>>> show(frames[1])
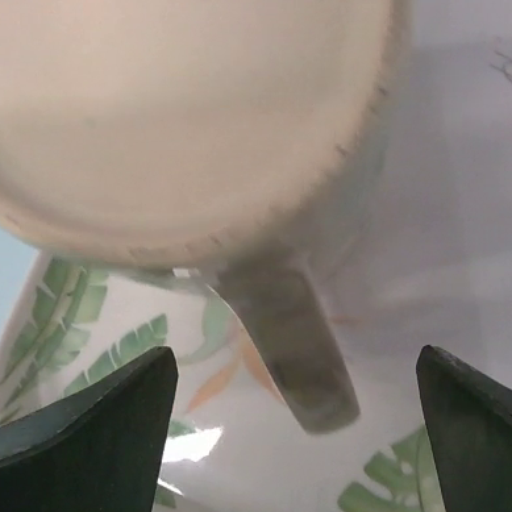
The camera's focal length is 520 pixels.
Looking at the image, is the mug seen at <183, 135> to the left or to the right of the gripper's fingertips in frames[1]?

Left

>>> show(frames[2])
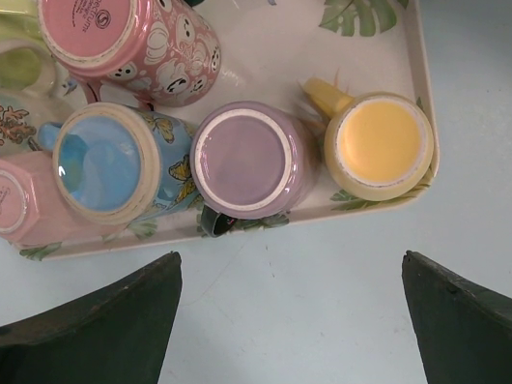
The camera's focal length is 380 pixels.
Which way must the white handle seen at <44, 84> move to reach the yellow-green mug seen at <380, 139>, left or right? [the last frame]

Right

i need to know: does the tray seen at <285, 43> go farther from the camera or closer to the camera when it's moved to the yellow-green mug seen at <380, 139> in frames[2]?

Closer

